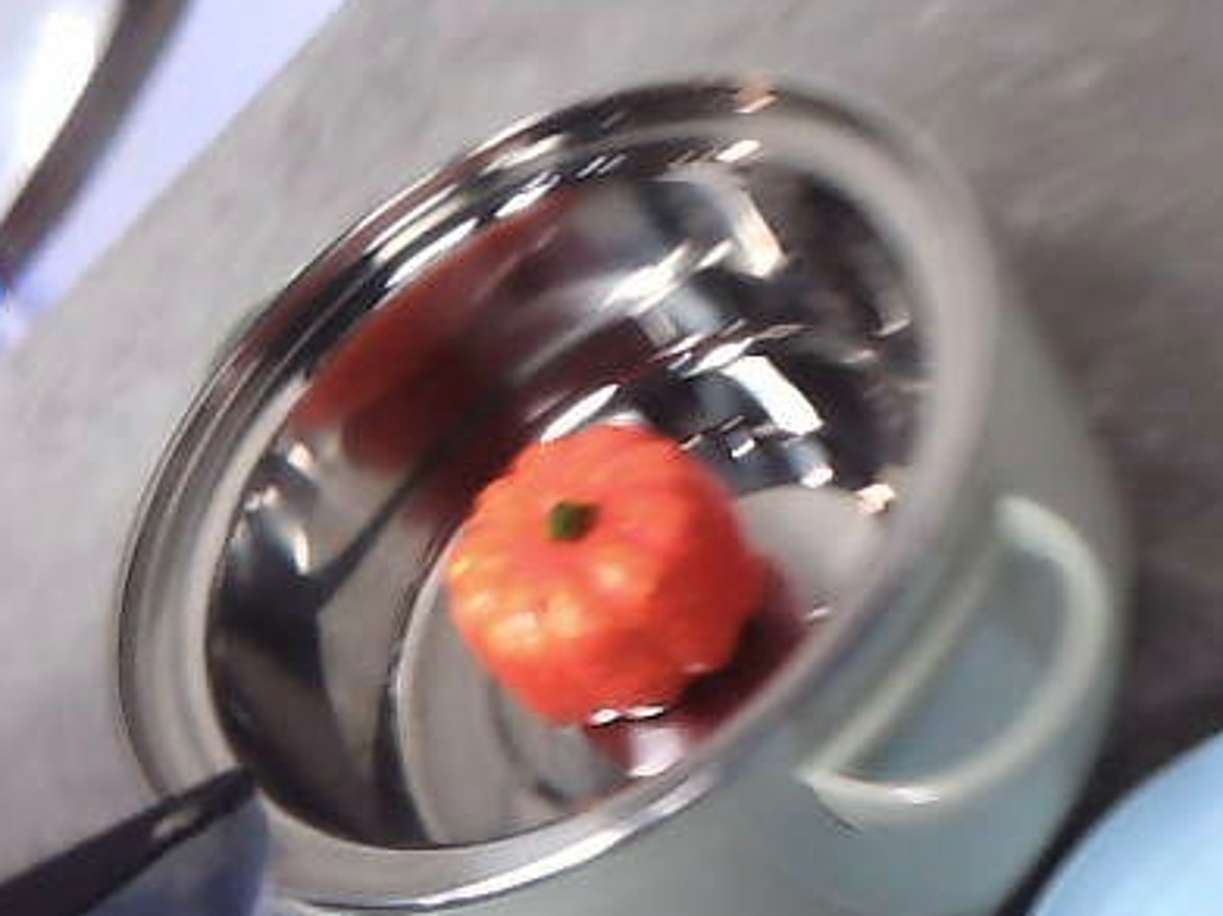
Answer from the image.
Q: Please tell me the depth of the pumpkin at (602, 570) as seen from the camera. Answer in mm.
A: 343
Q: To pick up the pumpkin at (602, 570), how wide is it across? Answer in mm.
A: 74
